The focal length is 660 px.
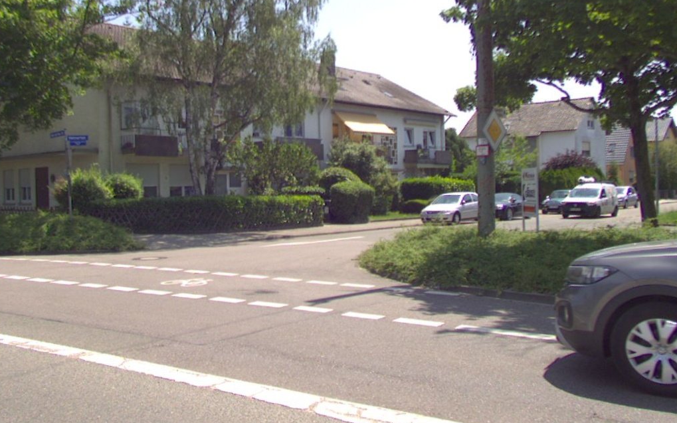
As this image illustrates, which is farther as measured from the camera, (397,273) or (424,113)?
(424,113)

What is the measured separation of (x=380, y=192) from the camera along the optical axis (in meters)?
35.7

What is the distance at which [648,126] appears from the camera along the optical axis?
58.9ft

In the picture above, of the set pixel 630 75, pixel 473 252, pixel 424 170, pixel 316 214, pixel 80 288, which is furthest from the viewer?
pixel 424 170

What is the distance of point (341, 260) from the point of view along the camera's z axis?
15732mm

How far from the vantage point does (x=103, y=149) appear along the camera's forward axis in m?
27.5

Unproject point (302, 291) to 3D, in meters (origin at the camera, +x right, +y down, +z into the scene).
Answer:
(-0.56, 1.17, 9.96)

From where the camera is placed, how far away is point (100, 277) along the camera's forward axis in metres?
11.8

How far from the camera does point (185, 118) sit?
961 inches

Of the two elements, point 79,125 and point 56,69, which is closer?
point 56,69

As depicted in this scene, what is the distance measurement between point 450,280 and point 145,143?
66.3ft

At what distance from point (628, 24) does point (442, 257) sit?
513cm

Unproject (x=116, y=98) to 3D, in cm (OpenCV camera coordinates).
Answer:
(-974, -480, 2801)

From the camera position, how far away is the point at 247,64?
21872mm

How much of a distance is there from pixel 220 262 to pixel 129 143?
15741 millimetres

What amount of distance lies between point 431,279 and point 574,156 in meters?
60.2

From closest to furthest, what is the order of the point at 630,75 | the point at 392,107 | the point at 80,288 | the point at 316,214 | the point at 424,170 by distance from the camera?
the point at 80,288, the point at 630,75, the point at 316,214, the point at 392,107, the point at 424,170

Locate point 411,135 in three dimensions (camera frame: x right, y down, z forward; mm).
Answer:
(5079, -5265, 47745)

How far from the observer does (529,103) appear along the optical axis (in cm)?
1860

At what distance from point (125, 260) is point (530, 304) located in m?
9.74

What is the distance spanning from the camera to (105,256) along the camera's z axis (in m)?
17.0

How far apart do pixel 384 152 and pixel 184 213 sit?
21942mm

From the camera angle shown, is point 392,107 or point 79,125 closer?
point 79,125
